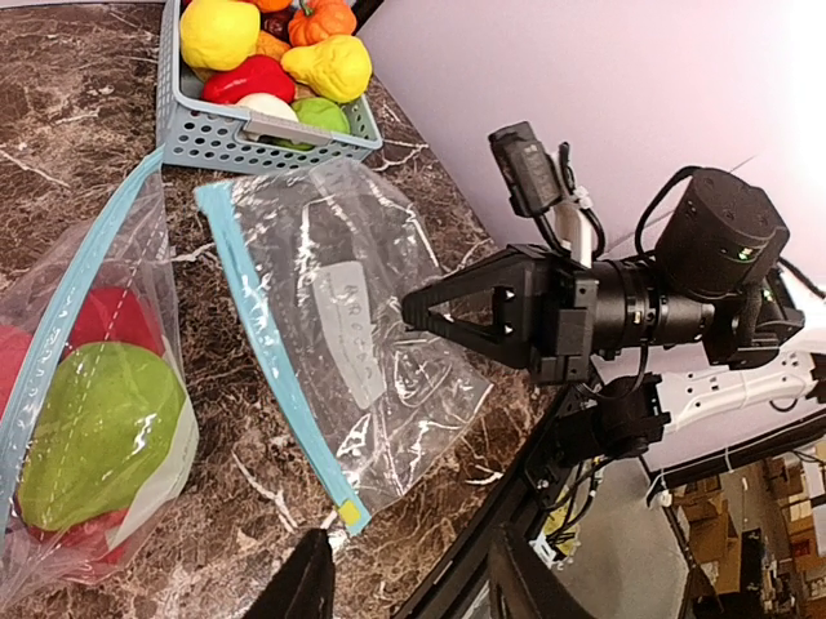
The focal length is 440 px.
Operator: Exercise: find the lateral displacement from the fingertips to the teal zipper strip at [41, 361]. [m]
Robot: 0.128 m left
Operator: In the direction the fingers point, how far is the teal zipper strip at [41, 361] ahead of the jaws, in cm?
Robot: Approx. 3.8 cm
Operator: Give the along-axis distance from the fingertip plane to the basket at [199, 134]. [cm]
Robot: Approx. 28.3 cm
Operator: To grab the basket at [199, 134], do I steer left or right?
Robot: Left
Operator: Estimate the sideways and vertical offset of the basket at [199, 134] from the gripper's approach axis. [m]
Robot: 0.169 m left / 0.090 m up
